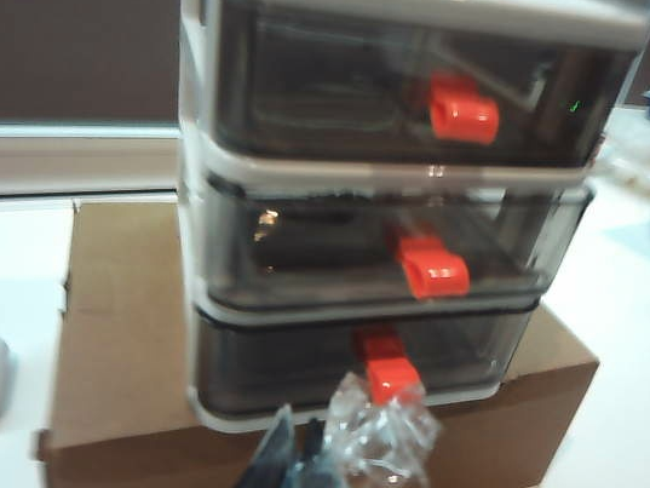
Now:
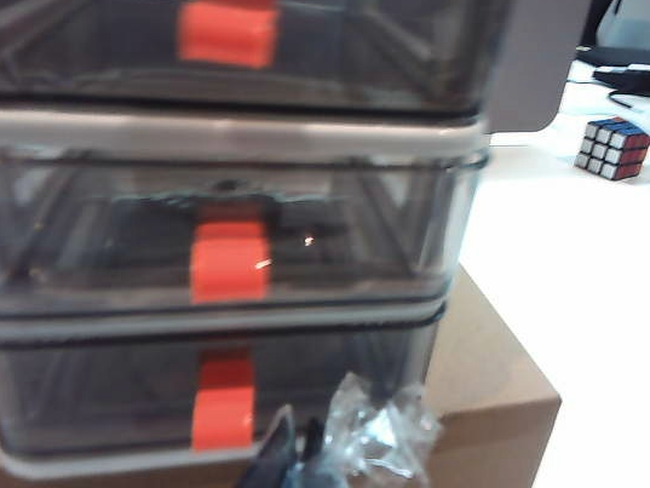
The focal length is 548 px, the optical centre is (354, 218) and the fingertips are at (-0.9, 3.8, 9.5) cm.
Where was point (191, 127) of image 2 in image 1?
[414, 176]
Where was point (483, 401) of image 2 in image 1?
[543, 365]
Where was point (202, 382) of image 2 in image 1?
[368, 354]
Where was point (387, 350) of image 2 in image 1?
[479, 330]
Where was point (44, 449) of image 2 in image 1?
[245, 409]
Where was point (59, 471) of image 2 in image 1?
[252, 426]
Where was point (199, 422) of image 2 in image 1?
[371, 383]
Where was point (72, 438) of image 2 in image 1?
[263, 400]
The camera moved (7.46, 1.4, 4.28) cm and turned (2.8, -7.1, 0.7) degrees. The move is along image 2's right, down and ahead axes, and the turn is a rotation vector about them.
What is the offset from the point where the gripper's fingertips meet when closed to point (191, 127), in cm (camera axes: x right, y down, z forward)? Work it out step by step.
Same point in image 1: (414, 176)
Lens distortion: small
With the camera's turn undone = (414, 176) rotated by (-2.8, 7.1, -0.7) degrees = (483, 201)
Disparity in x = 483 - 191 = 292 px
Pixels from centre = 483 - 354 = 129 px
Depth = (focal length * move right - pixels from centre * move ahead) / disparity = (548 * 7.46 - 129 * 4.28) / 292 = (4088.08 - 552.12) / 292 = 3535.96 / 292 = 12.1 cm
Right of the camera = (x - centre x) * depth / focal length = (191 - 354) * 12.1 / 548 = -3.6 cm
Down from the camera = (y - centre y) * depth / focal length = (127 - 218) * 12.1 / 548 = -2.0 cm
From the fingertips = (right, down, depth) - fingertips = (-3.6, -2.0, 12.1) - (-0.9, 3.8, 9.5) = (-2.7, -5.8, 2.6) cm
If I closed now, would that point be between the fingertips? no
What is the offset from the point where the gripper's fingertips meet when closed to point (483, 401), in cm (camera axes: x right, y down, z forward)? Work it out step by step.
Same point in image 1: (543, 365)
Lens distortion: small
With the camera's turn undone = (543, 365) rotated by (-2.8, 7.1, -0.7) degrees = (628, 400)
Disparity in x = 628 - 483 = 145 px
Pixels from centre = 628 - 354 = 274 px
Depth = (focal length * move right - pixels from centre * move ahead) / disparity = (548 * 7.46 - 274 * 4.28) / 145 = (4088.08 - 1172.72) / 145 = 2915.36 / 145 = 20.1 cm
Right of the camera = (x - centre x) * depth / focal length = (483 - 354) * 20.1 / 548 = 4.7 cm
Down from the camera = (y - centre y) * depth / focal length = (401 - 218) * 20.1 / 548 = 6.7 cm
From the fingertips = (right, down, depth) - fingertips = (4.7, 6.7, 20.1) - (-0.9, 3.8, 9.5) = (5.6, 2.9, 10.6) cm
If I closed now, would that point be between the fingertips? no
